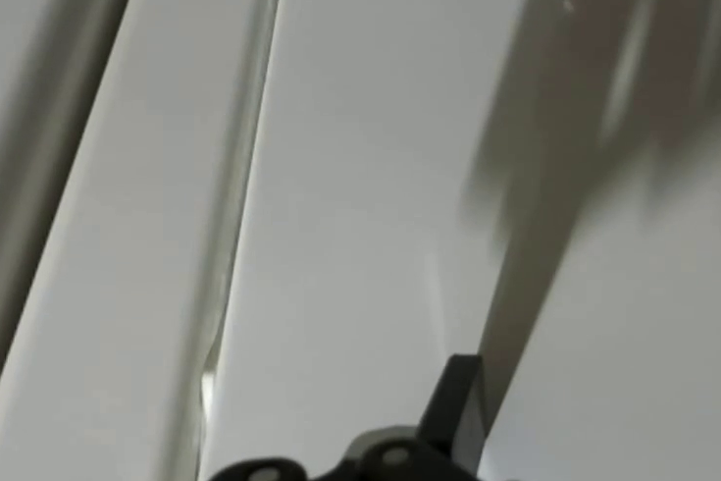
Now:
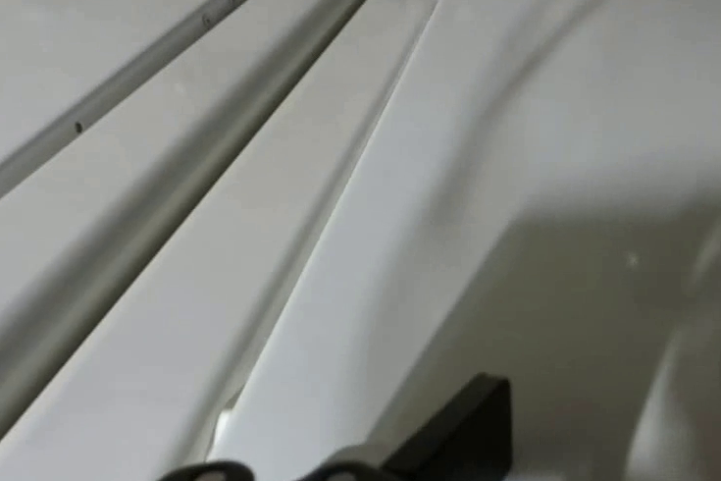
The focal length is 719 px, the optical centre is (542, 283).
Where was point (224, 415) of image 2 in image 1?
[207, 378]
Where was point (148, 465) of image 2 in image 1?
[149, 443]
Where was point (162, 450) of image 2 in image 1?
[158, 423]
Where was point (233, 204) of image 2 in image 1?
[142, 88]
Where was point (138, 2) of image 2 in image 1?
out of view
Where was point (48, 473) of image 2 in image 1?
[49, 460]
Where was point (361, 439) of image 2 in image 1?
[352, 395]
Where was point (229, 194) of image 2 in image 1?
[132, 73]
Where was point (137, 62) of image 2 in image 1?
out of view
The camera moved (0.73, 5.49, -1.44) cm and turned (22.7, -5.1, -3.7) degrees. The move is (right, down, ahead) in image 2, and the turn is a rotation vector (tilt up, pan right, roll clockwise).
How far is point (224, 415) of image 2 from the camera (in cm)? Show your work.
Same point in image 1: (207, 378)
Lens distortion: small
With the camera's turn undone = (207, 378) rotated by (-22.7, 5.1, 3.7) degrees = (228, 667)
Parallax in y = 667 - 415 = 252 px
Pixels from centre = 667 - 283 = 384 px
Depth = (focal length * move down - pixels from centre * move ahead) / parallax = (719 * 5.49 - 384 * (-1.44)) / 252 = (3947.31 - (-552.96)) / 252 = 4500.27 / 252 = 17.9 cm
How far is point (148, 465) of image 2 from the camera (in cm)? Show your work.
Same point in image 1: (149, 443)
Lens distortion: small
With the camera's turn undone = (149, 443) rotated by (-22.7, 5.1, 3.7) degrees = (147, 743)
Parallax in y = 743 - 465 = 278 px
Pixels from centre = 743 - 283 = 460 px
Depth = (focal length * move down - pixels from centre * move ahead) / parallax = (719 * 5.49 - 460 * (-1.44)) / 278 = (3947.31 - (-662.4)) / 278 = 4609.71 / 278 = 16.6 cm
